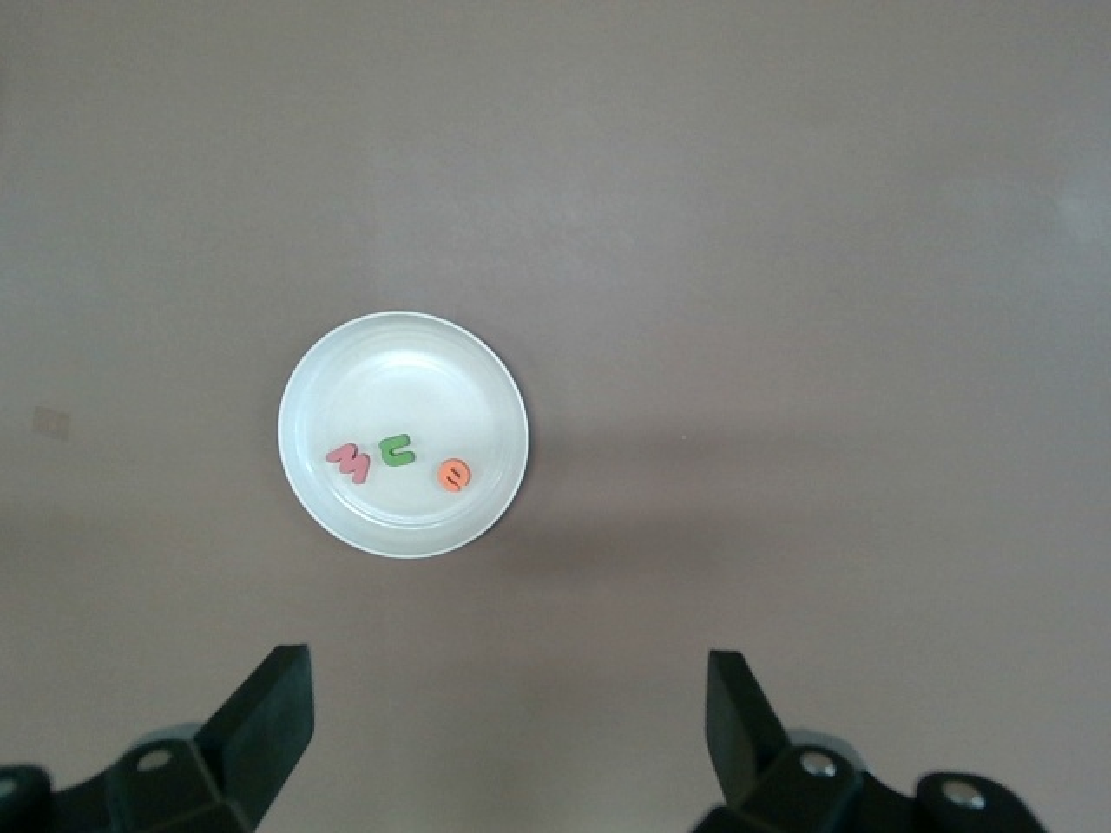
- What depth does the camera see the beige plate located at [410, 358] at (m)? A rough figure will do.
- 0.54 meters.
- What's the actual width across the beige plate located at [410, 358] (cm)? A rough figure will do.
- 20 centimeters.
